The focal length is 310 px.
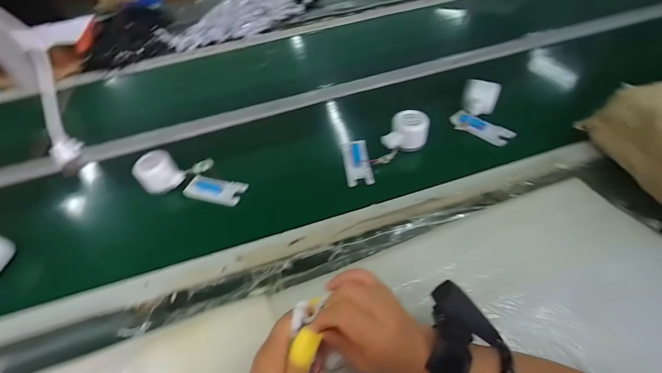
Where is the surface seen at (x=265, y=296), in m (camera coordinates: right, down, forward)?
(-0.085, 0.142, 0.408)

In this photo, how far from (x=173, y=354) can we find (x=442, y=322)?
31.0 centimetres

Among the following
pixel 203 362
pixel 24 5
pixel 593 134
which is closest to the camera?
pixel 203 362

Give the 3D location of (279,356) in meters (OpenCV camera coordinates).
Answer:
(-0.045, 0.147, 0.272)

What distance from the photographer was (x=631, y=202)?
0.479 m

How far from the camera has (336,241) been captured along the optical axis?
1.499 feet

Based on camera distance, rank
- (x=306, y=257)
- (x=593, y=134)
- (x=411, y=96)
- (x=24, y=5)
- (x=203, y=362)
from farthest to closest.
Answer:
(x=24, y=5)
(x=411, y=96)
(x=593, y=134)
(x=306, y=257)
(x=203, y=362)

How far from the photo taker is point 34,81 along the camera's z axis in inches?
31.10

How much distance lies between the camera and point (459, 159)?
66.3 cm

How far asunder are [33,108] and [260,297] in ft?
2.330

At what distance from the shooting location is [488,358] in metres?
0.302

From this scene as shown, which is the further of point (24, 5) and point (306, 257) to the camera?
point (24, 5)

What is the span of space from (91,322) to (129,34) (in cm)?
87.5

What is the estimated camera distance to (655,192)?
43.8 cm

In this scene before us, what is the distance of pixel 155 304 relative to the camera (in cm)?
41.9

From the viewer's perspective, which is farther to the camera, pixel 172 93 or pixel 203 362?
pixel 172 93

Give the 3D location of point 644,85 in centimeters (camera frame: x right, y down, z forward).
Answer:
(45.3, -14.6, 45.5)

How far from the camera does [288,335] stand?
0.931ft

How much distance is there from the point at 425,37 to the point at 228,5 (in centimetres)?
57.0

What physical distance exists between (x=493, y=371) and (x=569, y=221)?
427 millimetres

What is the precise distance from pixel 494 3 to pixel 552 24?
0.738ft

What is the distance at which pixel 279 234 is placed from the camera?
0.474 meters
